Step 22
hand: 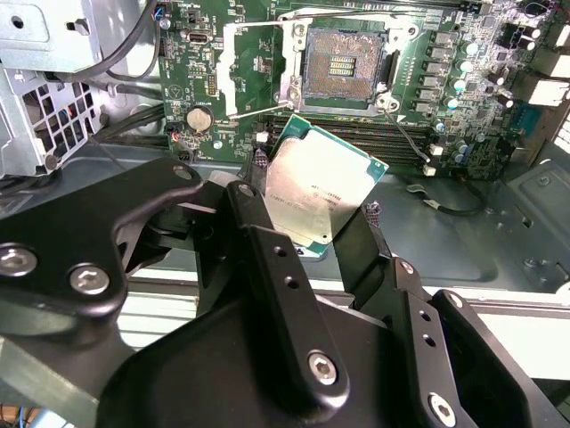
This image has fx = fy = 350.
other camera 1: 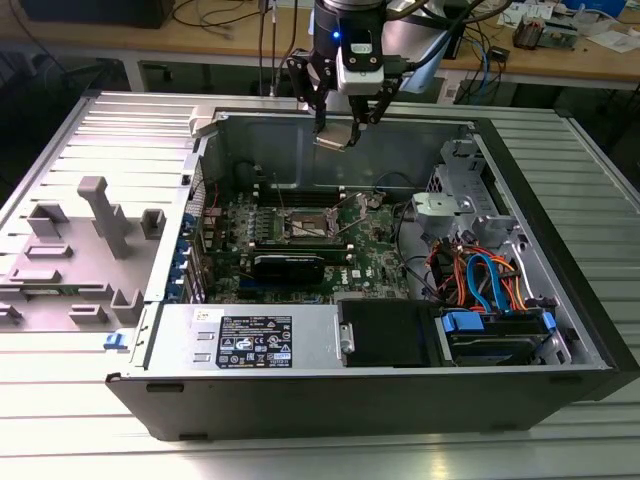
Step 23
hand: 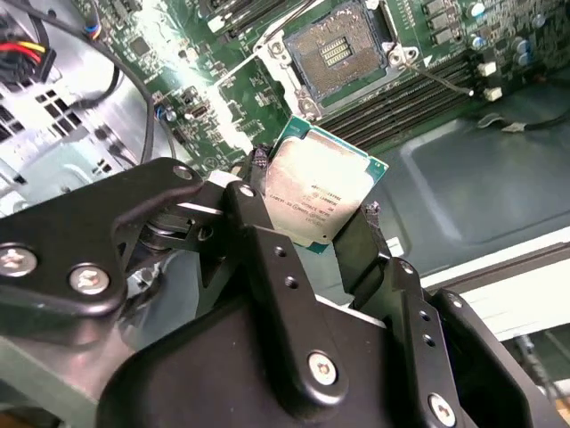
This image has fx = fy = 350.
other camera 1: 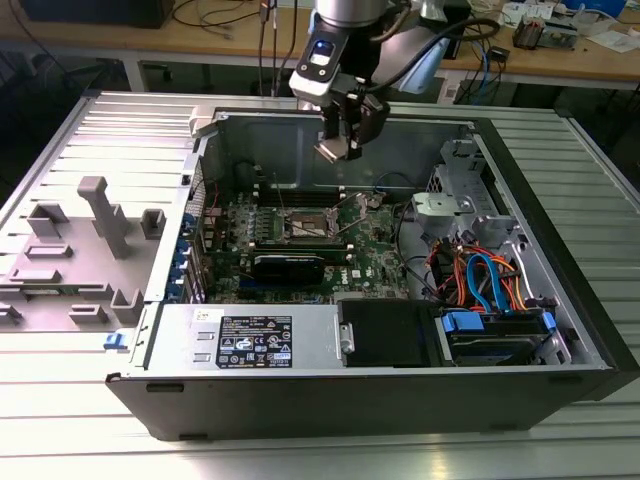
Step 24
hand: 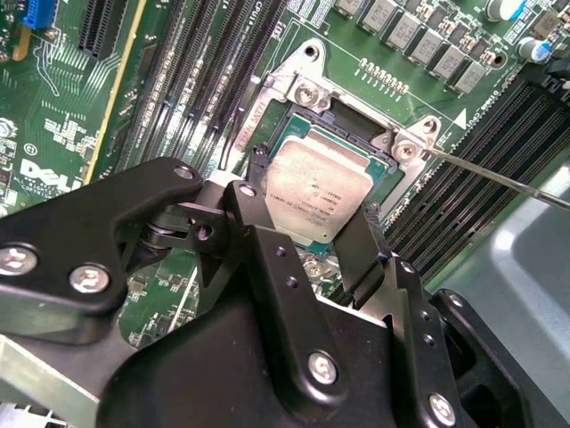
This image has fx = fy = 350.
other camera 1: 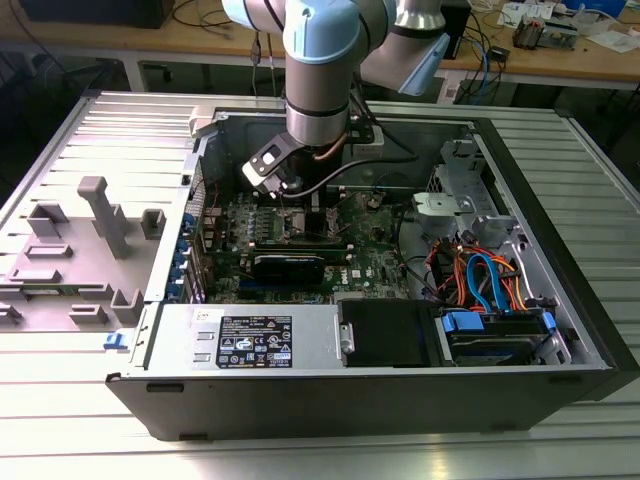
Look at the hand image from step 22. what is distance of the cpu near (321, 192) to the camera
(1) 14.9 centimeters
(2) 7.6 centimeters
(1)
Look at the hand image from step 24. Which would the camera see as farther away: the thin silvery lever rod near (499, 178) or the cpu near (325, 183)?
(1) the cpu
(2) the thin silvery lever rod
(1)
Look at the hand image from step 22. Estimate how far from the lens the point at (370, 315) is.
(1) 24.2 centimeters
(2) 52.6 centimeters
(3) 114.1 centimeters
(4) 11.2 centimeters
(4)
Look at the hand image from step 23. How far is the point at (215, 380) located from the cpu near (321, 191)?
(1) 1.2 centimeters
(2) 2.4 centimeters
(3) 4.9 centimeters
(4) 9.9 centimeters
(4)
